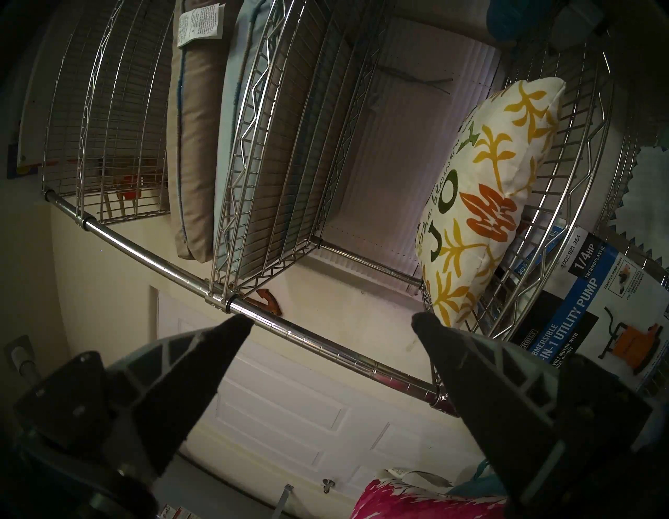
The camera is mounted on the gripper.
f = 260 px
Question: Is point (x=141, y=367) set back farther from the camera than point (x=315, y=481)? Return a boolean.
Answer: False

Question: I'd like the distance from the camera to point (x=293, y=498).
Answer: 1.34m.

Question: camera to point (x=509, y=314) distance pls
Answer: 0.27m.

Question: what is distance of point (x=326, y=480) to the camera
Answer: 1.24m.

Question: How distant is point (x=509, y=314) from point (x=102, y=264)?
Answer: 1.76m.

Question: Pick the farther one: point (x=102, y=264) or point (x=318, y=221).
Answer: Point (x=102, y=264).

